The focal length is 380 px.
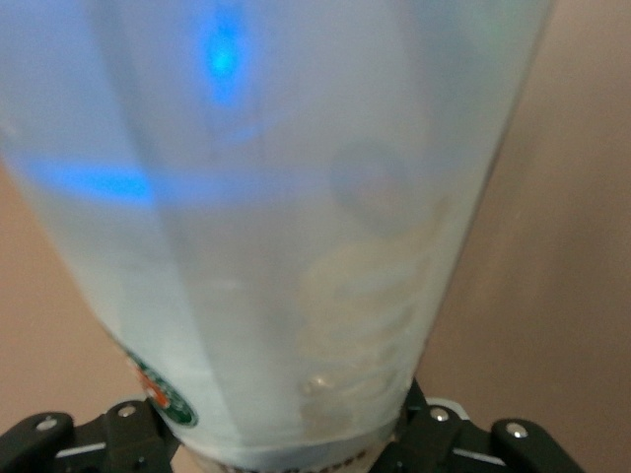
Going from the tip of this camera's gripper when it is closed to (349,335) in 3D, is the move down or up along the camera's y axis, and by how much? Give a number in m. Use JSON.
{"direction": "up", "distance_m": 0.033}

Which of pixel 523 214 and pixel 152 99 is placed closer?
pixel 152 99

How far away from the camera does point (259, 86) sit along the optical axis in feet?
0.443

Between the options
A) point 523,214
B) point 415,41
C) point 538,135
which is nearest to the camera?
point 415,41

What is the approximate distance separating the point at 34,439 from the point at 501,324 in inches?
8.91

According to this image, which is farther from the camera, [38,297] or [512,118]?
[512,118]

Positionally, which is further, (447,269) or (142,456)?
(447,269)

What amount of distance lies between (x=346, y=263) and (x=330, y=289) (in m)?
0.014

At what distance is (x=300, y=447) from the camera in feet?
0.358

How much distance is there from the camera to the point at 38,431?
9.8 cm

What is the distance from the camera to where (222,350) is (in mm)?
106

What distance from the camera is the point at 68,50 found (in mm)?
131

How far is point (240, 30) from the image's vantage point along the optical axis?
0.434 feet

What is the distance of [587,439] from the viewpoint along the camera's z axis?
0.664 feet

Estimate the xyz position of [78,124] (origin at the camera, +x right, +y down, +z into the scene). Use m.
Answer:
(-0.084, -0.040, 0.132)

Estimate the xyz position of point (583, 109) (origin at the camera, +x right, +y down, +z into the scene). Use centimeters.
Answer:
(19.9, -9.9, 28.5)

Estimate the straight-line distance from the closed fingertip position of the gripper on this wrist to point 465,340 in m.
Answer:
0.118

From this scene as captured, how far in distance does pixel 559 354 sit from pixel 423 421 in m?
0.156

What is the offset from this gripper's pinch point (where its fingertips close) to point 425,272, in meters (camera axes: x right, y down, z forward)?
(0.067, -0.046, 0.037)

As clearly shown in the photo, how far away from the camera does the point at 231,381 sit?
105 mm

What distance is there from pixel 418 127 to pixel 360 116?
38 mm

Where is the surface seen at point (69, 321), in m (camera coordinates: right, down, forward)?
(-0.169, 0.055, 0.257)

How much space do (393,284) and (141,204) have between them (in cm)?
9.7

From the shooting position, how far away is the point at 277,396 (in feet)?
0.348

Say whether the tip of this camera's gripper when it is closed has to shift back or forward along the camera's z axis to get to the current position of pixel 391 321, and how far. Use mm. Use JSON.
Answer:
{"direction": "back", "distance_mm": 27}

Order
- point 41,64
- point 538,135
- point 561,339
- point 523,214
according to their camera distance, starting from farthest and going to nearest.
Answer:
point 538,135 → point 523,214 → point 561,339 → point 41,64

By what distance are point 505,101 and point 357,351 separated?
0.249 metres
